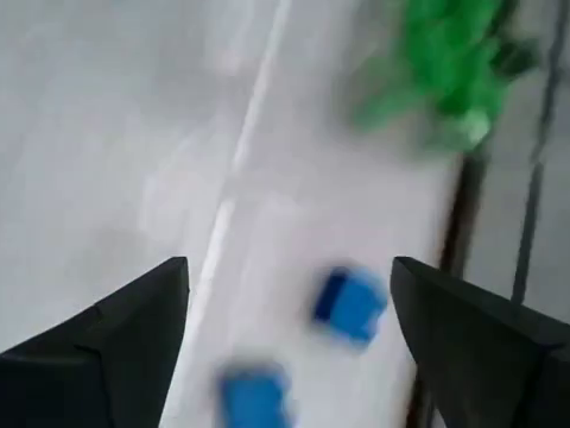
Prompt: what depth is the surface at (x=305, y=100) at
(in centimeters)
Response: 40.3 cm or so.

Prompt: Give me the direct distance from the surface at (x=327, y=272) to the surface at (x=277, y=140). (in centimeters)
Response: approx 14.1 cm

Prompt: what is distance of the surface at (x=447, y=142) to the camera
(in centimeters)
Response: 44.5 cm or so.

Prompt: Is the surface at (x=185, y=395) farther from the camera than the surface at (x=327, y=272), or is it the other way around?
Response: That's the surface at (x=327, y=272).

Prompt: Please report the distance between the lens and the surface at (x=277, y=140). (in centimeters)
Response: 38.5 cm from the camera.

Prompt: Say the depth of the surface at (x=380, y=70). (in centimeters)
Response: Roughly 43.3 cm.

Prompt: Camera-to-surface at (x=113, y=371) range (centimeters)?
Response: It's 5.9 cm away.

